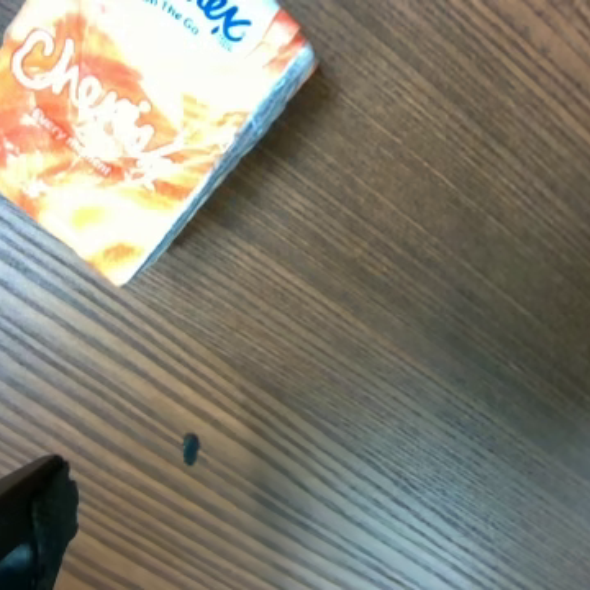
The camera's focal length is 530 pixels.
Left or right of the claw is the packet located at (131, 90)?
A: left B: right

A

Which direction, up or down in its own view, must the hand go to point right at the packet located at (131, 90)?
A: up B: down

A

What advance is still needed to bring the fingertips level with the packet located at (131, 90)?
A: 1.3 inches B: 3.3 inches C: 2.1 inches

C

